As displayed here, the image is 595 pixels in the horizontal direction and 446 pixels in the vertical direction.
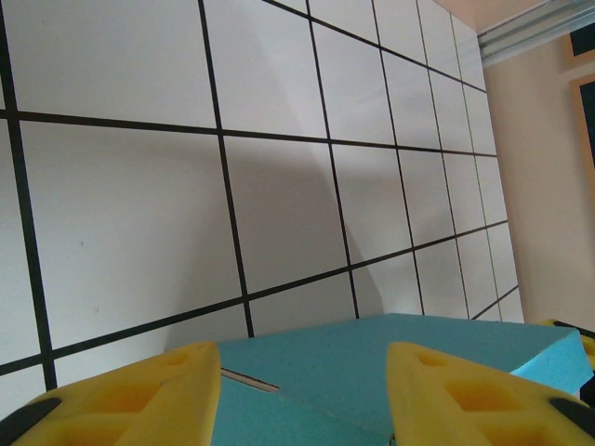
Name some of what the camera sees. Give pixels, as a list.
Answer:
- box (390,348)

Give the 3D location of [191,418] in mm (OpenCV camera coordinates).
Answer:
(-20, 37, 71)

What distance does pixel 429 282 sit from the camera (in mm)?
368

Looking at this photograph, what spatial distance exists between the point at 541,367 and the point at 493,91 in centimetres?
54.8

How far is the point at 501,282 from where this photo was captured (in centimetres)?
50.9

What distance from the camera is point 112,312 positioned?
167 mm

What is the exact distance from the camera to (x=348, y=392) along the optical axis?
120mm

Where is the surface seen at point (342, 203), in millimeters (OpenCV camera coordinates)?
(37, -17, 290)

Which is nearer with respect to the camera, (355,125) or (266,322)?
(266,322)

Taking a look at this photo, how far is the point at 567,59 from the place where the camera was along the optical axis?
52.2 cm

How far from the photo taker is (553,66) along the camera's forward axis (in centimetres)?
53.3

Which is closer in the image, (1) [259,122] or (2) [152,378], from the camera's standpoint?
(2) [152,378]

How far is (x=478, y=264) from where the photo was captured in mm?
461

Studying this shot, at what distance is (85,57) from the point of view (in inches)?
6.75

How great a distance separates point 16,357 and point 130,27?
0.162m

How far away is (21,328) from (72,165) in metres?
0.070

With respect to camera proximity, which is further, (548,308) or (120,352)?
(548,308)

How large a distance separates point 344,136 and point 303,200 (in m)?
0.077
